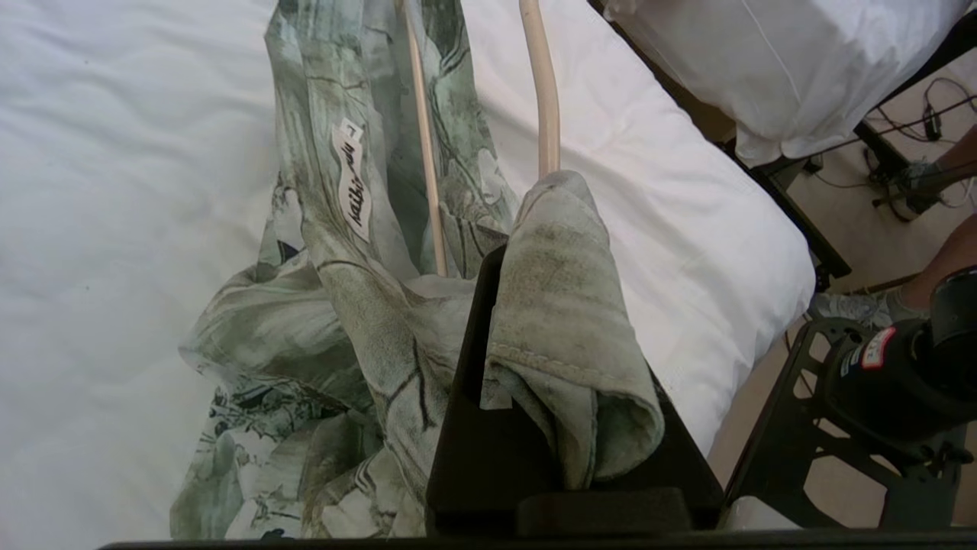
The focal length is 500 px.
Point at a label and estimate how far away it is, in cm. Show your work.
Position in the image: (873, 357)
Opposite edges: (868, 369), (883, 330)
Apparent size = sqrt((883 - 868)**2 + (369 - 330)**2) = 42 px
Physical size ~ 3.7 cm
Depth = focal length * physical size / apparent size = 500 * 3.7 / 42 = 44.0 cm
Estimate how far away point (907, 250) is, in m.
1.585
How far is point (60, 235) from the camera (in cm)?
29.7
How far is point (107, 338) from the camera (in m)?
0.285
